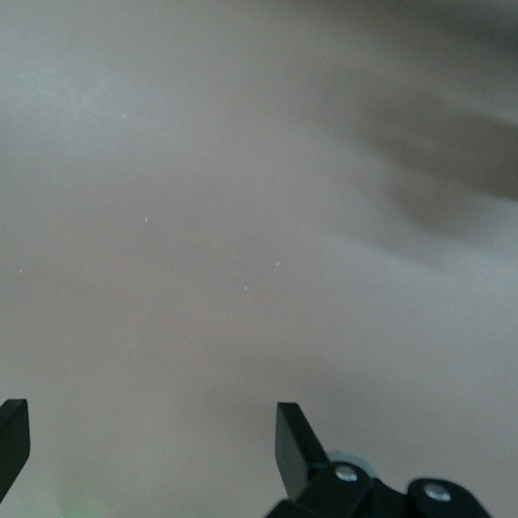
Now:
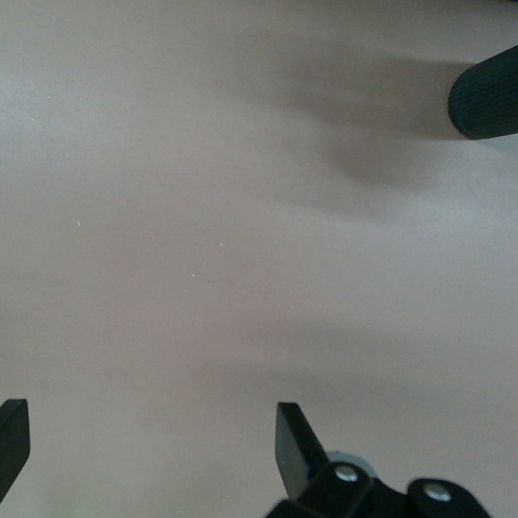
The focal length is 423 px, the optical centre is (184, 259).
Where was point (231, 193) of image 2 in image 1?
[296, 216]
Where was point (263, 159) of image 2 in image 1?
[333, 189]
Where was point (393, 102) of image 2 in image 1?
[467, 157]
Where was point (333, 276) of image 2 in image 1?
[379, 313]
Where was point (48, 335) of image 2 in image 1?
[96, 320]
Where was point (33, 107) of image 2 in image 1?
[125, 103]
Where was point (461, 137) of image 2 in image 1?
out of view
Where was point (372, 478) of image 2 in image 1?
on the gripper
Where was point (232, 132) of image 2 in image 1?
[307, 158]
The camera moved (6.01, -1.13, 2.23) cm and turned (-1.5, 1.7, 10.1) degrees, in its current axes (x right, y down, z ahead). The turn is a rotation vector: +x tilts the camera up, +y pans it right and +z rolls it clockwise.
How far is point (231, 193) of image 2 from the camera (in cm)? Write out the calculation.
In image 1: (296, 216)
Lens distortion: small
Corrected for the turn = (296, 216) rotated by (1.5, -1.7, -10.1) degrees = (273, 187)
Parallax in x = 273 - 231 = 42 px
Pixels from centre = 273 - 184 = 89 px
Depth = (focal length · move right - pixels from centre · move ahead) / parallax = (423 · 6.01 - 89 · 2.23) / 42 = (2542.23 - 198.47) / 42 = 2343.76 / 42 = 55.8 cm
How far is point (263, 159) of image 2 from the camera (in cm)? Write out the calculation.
In image 1: (333, 189)
Lens distortion: small
Corrected for the turn = (333, 189) rotated by (1.5, -1.7, -10.1) degrees = (304, 154)
Parallax in x = 304 - 263 = 41 px
Pixels from centre = 304 - 184 = 120 px
Depth = (focal length · move right - pixels from centre · move ahead) / parallax = (423 · 6.01 - 120 · 2.23) / 41 = (2542.23 - 267.6) / 41 = 2274.63 / 41 = 55.5 cm
